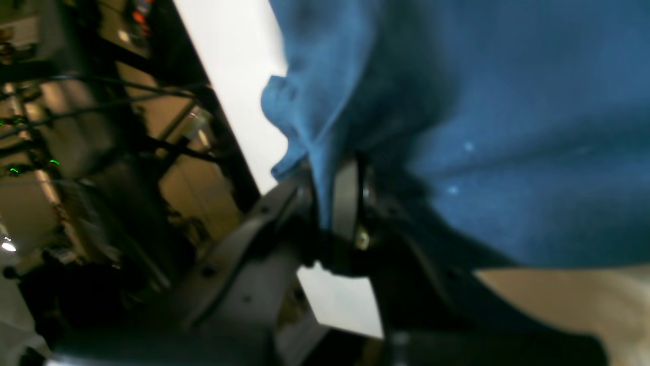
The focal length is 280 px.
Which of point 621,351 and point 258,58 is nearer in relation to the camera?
point 621,351

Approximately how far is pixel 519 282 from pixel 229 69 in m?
0.355

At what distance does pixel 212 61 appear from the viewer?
1.125 feet

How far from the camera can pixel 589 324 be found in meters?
0.178

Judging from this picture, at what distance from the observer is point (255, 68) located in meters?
0.298

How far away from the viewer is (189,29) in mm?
353

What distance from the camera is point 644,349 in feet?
0.532

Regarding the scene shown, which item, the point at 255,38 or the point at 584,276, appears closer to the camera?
the point at 584,276

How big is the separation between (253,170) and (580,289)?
0.344 meters

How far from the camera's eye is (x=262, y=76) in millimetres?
295

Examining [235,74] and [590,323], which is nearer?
[590,323]

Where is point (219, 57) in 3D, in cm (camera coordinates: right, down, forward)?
(-13.4, -15.5, 33.1)

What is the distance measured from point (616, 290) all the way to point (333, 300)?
0.277 metres

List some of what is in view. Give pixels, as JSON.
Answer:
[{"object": "cloth", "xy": [508, 127]}]

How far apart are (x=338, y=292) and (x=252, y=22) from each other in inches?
12.61

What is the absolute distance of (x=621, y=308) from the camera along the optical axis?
0.537ft

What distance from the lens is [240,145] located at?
373 millimetres

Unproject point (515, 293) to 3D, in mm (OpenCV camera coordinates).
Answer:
(137, 79, 203)
